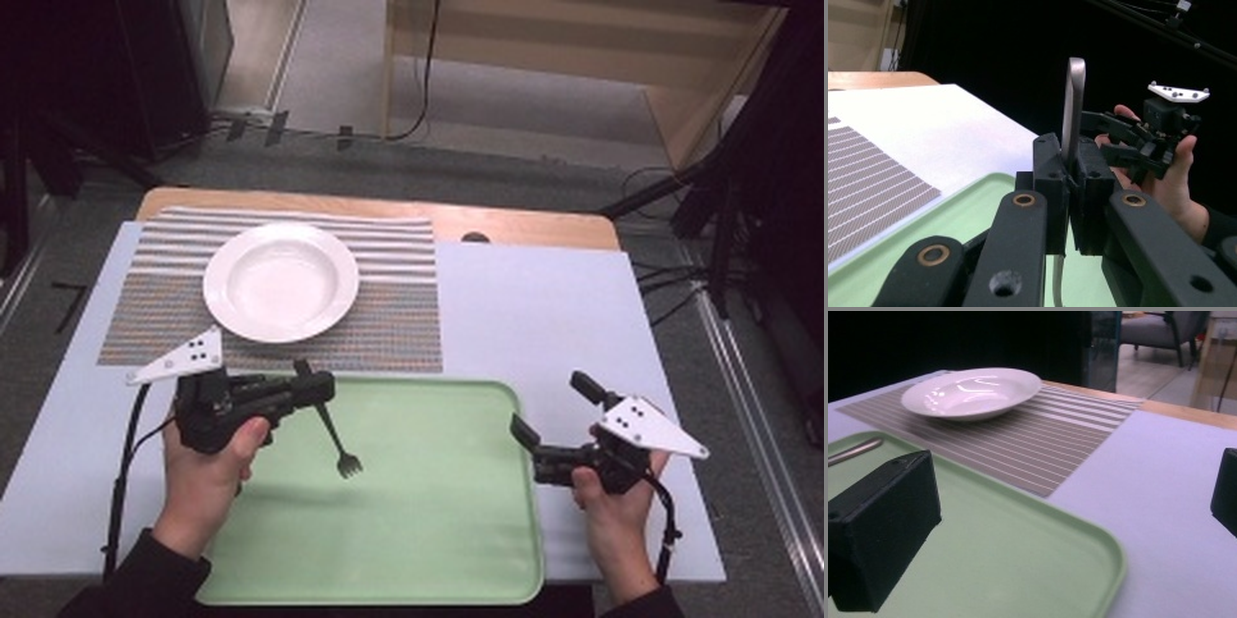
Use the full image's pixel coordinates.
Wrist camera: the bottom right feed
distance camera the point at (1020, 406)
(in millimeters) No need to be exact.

459 millimetres

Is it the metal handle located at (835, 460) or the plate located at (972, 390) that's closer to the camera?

The metal handle

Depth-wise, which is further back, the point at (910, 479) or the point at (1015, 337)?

The point at (1015, 337)

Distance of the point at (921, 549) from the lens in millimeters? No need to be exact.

225 millimetres

